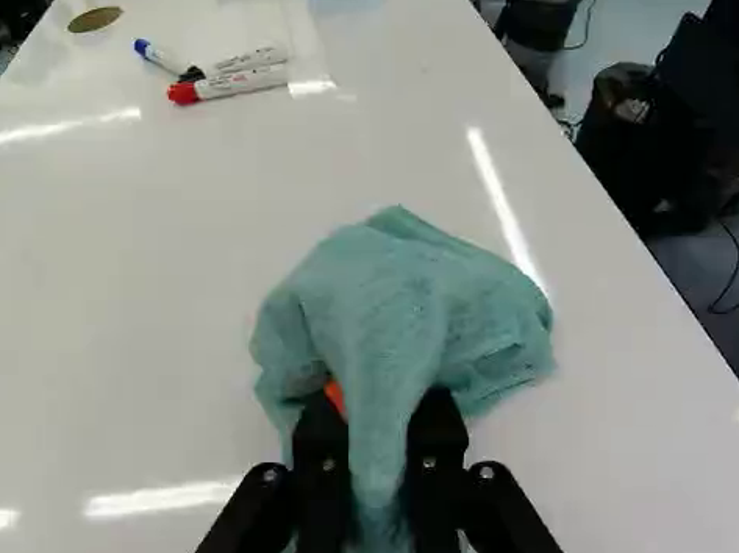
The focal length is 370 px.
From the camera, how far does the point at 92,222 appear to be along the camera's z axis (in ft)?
1.02

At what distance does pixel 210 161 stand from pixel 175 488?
0.889 ft

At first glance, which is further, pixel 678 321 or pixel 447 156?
pixel 447 156

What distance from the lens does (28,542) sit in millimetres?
173

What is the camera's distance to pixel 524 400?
20.1 centimetres

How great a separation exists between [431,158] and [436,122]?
0.169 feet

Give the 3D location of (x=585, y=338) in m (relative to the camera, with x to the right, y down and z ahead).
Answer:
(0.131, 0.038, 0.221)

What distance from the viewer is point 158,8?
1.872ft

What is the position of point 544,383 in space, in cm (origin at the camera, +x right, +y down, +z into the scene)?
(10.0, 6.1, 20.5)

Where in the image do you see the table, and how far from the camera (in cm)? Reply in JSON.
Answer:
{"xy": [110, 333], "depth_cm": 24.6}

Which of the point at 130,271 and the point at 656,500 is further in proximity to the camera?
the point at 130,271

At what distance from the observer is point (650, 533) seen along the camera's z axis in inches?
6.24

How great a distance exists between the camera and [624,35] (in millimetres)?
2060

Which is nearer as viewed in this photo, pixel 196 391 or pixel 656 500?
pixel 656 500

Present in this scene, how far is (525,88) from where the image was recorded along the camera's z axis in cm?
38.3

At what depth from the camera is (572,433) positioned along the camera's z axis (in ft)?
0.62

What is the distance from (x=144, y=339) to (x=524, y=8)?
5.974 ft

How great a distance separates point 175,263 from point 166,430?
12.5cm
